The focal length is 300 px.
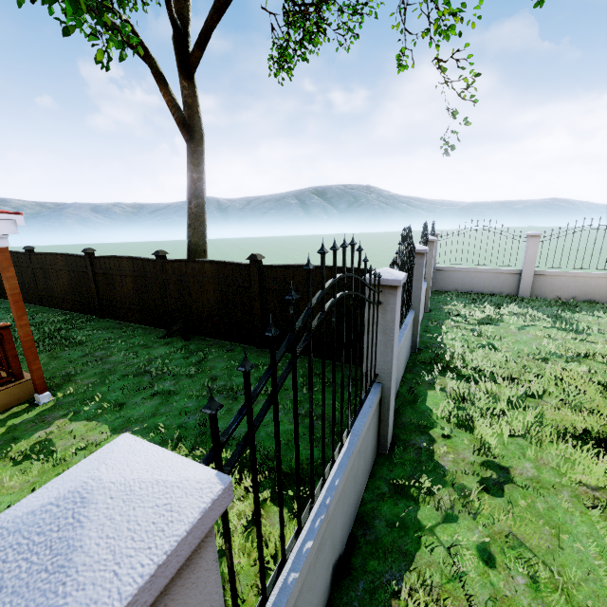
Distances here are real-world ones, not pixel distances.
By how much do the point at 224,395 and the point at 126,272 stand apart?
18.5 ft

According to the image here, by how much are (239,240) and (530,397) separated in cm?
5048

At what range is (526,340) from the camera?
745cm

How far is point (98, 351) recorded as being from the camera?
735 centimetres

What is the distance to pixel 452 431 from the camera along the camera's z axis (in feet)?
13.9

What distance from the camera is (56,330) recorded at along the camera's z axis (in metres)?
8.82

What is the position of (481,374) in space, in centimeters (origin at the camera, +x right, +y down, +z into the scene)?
(344, 137, 587)

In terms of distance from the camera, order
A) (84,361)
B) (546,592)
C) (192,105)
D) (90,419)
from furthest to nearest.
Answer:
(192,105) > (84,361) > (90,419) > (546,592)

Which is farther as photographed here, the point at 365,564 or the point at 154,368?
the point at 154,368

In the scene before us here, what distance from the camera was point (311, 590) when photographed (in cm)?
205

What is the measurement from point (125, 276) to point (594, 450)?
10500 millimetres

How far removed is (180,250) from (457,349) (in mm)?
34490

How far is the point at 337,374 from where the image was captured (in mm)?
6020

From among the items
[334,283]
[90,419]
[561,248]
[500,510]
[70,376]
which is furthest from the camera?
[561,248]

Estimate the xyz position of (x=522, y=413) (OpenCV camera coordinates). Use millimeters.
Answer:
(3399, 1703, 4719)

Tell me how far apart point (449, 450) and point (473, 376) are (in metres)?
2.34

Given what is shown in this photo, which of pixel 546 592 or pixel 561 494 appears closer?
pixel 546 592

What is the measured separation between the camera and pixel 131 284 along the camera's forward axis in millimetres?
8859

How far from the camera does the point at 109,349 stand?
7.44 metres

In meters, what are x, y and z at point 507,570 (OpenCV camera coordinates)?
(1.77, 2.32, 2.63)

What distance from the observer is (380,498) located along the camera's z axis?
11.0 ft

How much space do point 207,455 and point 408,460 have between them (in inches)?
141
